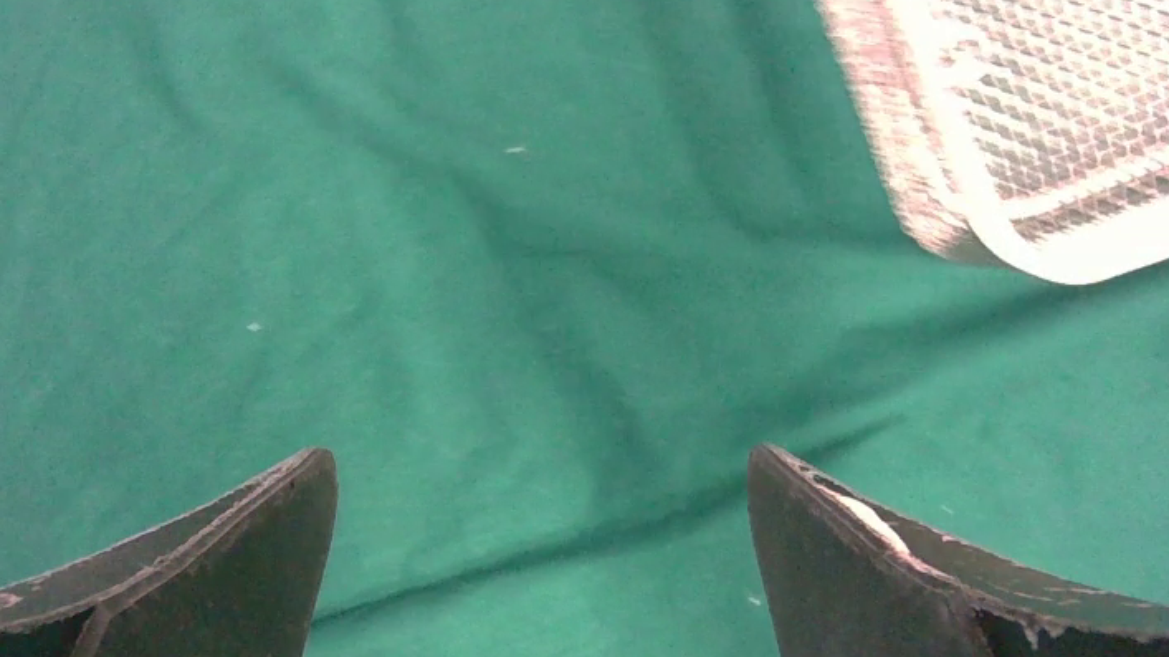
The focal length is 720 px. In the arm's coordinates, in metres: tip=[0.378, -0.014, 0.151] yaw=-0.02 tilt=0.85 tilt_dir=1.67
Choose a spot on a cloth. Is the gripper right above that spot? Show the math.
Cloth: pixel (445, 224)
Spot straight below the gripper: (586, 408)
Error right in the picture: about -0.054 m
Error up in the picture: about 0.074 m
Picture right, in the arm's axes = (cos(yaw), sin(yaw)) = (cos(-0.02), sin(-0.02)) = (1.000, -0.020)
Picture up, in the arm's axes = (-sin(yaw), cos(yaw)) = (0.020, 1.000)
Move = error right * picture right + error up * picture up = -0.054 * (1.000, -0.020) + 0.074 * (0.020, 1.000) = (-0.053, 0.075) m
Goal = tip + move = (0.378, -0.014) + (-0.053, 0.075) = (0.325, 0.061) m
Length of the move = sqrt((-0.053)^2 + 0.075^2) = 0.092 m
Lined up (within 0.02 m)? 0.092 >= 0.02, so no
